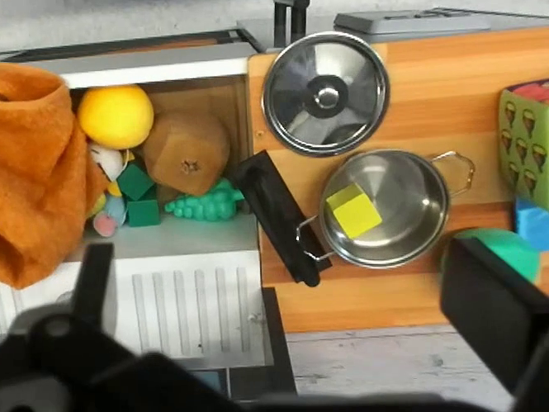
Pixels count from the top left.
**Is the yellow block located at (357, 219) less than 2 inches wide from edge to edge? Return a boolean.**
true

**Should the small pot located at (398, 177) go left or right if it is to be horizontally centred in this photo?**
left

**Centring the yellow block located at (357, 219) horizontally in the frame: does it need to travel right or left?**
left

